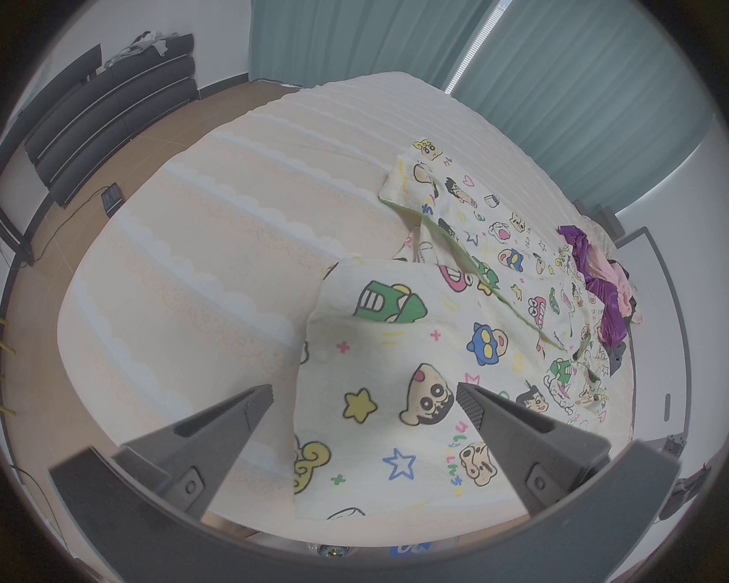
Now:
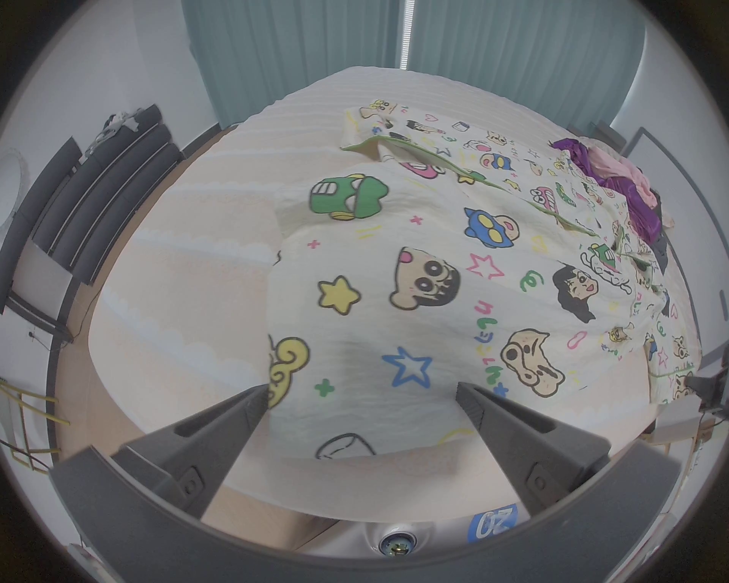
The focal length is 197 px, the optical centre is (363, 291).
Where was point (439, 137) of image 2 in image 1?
[471, 213]
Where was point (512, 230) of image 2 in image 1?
[502, 346]
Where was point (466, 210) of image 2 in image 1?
[475, 325]
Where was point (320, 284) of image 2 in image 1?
[346, 395]
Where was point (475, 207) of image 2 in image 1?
[483, 321]
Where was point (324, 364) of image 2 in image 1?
[339, 462]
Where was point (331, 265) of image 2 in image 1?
[357, 374]
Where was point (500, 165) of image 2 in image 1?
[513, 263]
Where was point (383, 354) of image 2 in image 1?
[384, 457]
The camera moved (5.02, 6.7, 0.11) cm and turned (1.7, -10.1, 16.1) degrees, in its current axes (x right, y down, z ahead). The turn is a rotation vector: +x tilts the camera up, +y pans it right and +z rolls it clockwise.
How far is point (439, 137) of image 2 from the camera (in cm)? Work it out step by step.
Same point in image 1: (471, 213)
Lens distortion: too large to triangulate
Depth by eye ≈ 22.0 cm
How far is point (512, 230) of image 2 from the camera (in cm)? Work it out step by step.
Same point in image 1: (502, 346)
Lens distortion: too large to triangulate
Depth by eye ≈ 13.7 cm
